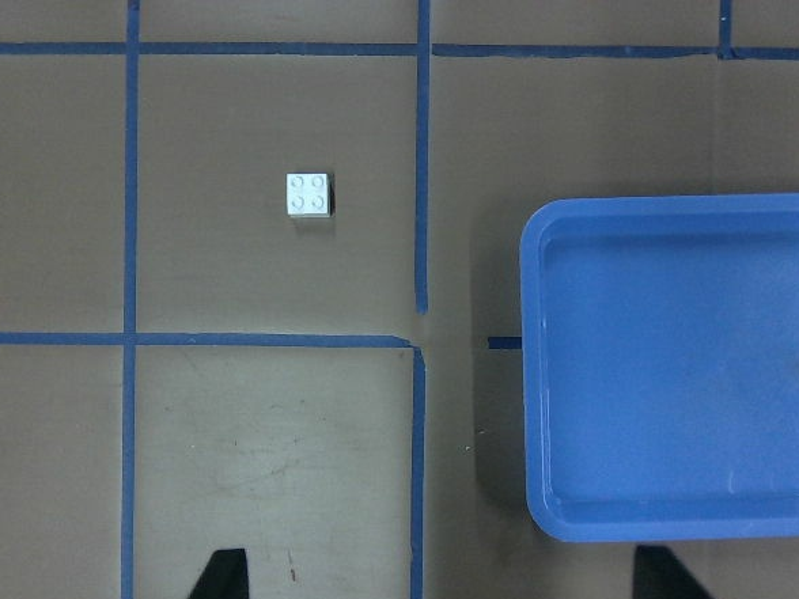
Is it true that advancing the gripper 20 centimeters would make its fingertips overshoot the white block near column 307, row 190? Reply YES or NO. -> NO
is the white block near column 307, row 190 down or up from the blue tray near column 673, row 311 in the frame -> up
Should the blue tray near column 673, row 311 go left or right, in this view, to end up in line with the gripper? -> left
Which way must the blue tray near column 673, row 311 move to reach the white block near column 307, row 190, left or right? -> left
